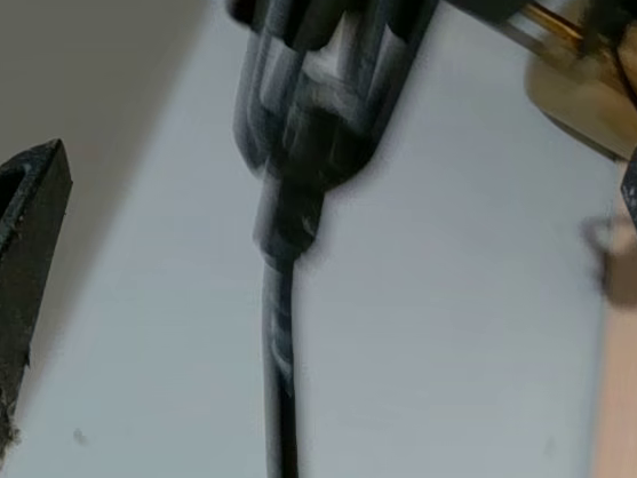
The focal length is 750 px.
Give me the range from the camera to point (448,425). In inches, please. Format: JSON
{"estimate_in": 19.1}
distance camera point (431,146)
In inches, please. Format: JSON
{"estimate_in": 21.7}
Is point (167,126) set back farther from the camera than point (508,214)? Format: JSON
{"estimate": false}
